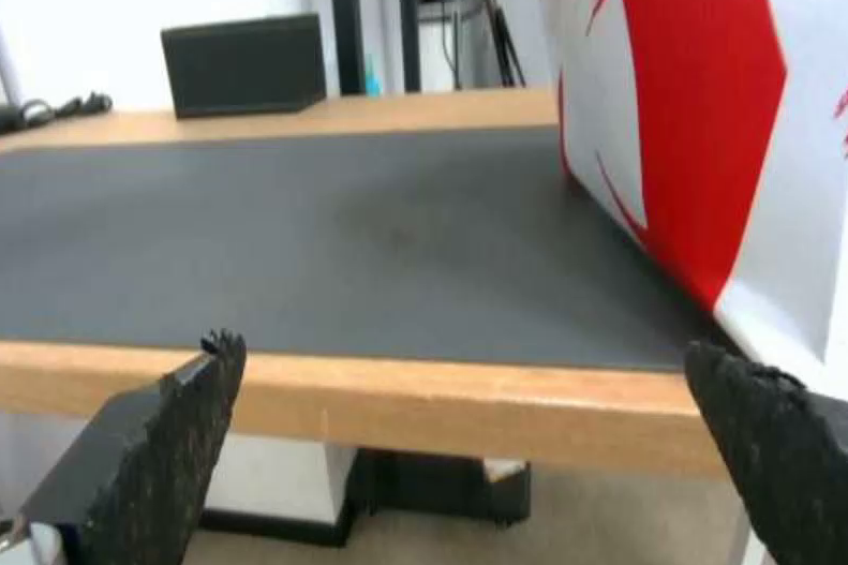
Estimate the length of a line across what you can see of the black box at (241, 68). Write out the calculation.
Physical size ≈ 22.9 cm
Opposite edges: (168, 76), (323, 60)
Size in pixels = sqrt((323 - 168)^2 + (76 - 60)^2) = 156 px
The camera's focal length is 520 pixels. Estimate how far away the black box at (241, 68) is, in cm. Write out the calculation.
Depth = focal length * physical size / size in pixels = 520 * 22.9 / 156 = 76.3 cm
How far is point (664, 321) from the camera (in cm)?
24.0
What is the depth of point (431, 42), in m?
1.85
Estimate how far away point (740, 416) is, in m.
0.10
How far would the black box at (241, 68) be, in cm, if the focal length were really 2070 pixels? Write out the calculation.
Depth = focal length * physical size / size in pixels = 2070 * 22.9 / 156 = 303.9 cm
